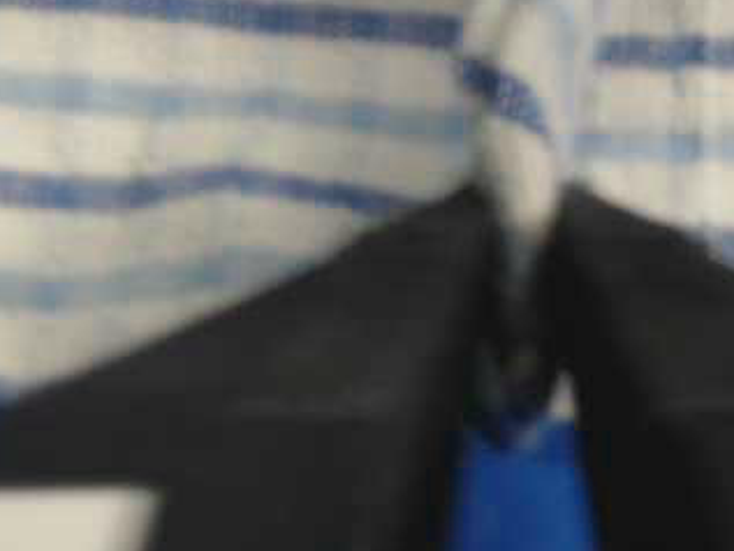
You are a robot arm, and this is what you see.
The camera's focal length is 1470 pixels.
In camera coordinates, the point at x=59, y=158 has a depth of 0.192 m.
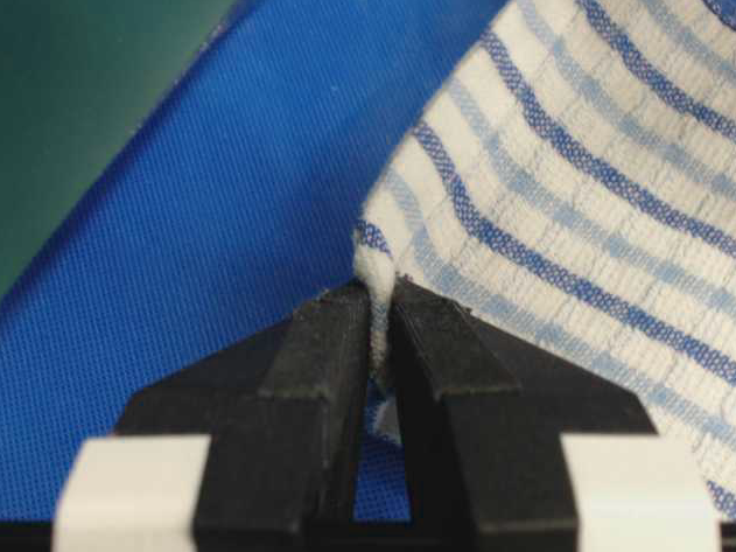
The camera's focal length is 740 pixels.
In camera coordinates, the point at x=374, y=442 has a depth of 0.168 m.
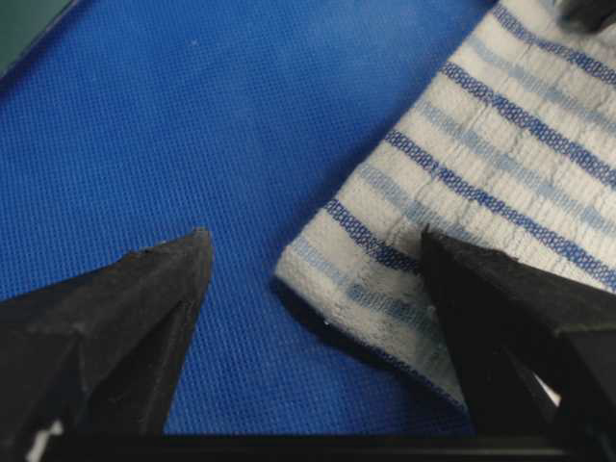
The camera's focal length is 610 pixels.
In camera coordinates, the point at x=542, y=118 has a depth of 0.156 m.
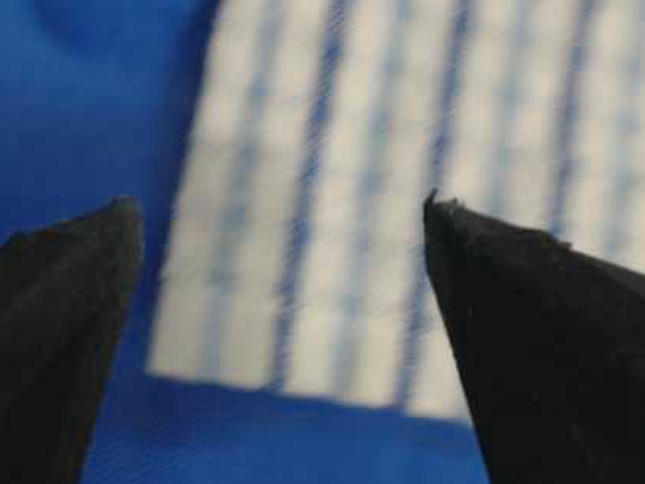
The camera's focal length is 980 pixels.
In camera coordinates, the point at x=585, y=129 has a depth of 0.215 m.
